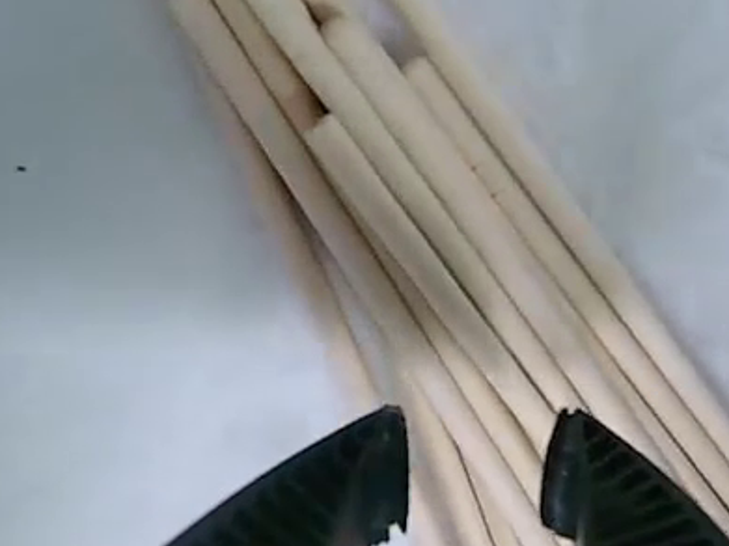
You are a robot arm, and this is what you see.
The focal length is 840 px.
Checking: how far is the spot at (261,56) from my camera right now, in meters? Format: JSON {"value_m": 0.137}
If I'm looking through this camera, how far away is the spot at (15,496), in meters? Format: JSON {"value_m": 0.143}
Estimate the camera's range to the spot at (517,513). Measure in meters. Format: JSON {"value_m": 0.160}
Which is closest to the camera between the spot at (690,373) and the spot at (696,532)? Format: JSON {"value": "spot at (696,532)"}
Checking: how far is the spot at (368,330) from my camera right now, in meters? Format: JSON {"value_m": 0.149}
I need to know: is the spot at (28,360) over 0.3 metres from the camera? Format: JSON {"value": false}
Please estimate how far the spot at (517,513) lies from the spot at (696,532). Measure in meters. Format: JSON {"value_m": 0.066}
